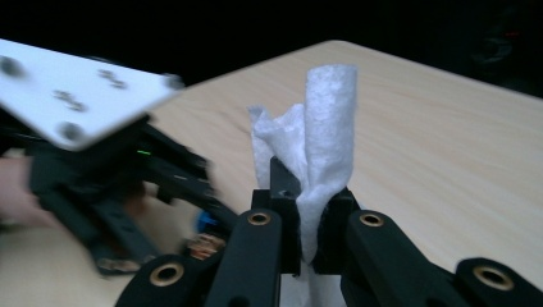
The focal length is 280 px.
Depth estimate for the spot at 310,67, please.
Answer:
19.3 in
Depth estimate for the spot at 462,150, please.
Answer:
11.7 in
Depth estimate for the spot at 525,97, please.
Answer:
14.5 in
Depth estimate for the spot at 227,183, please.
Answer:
11.1 in
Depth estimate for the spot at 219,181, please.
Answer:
11.3 in
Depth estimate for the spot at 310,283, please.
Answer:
3.3 in
